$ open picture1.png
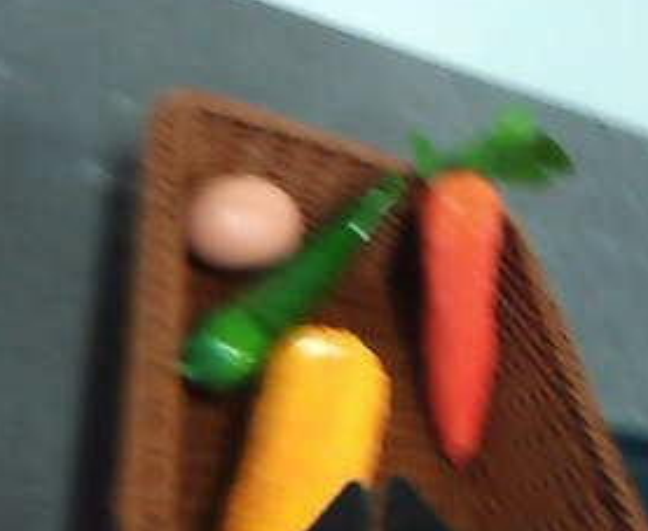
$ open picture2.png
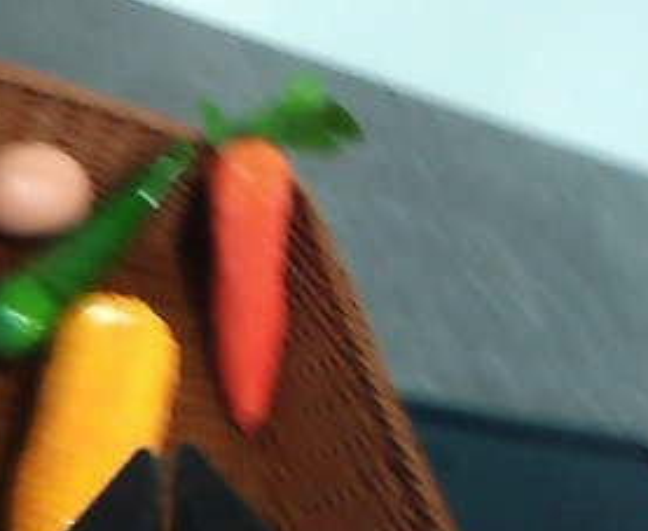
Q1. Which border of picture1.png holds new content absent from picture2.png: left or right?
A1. Left.

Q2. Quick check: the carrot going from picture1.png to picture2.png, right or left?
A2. Left.

